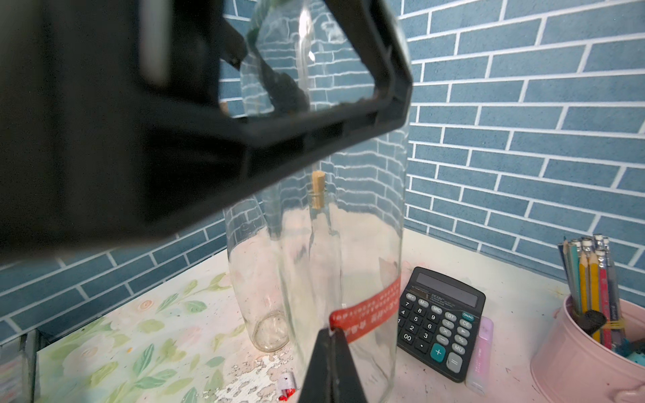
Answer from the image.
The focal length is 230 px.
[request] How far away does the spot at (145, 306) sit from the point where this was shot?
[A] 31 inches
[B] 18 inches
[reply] [B] 18 inches
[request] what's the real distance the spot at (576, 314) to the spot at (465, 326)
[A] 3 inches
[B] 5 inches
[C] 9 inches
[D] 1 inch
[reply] [B] 5 inches
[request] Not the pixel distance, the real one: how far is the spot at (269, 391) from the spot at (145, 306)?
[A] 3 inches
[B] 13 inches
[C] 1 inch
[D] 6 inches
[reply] [B] 13 inches
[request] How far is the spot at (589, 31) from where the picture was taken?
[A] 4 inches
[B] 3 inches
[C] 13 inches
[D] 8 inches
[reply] [C] 13 inches
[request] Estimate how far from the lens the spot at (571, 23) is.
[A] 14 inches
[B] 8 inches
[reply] [A] 14 inches
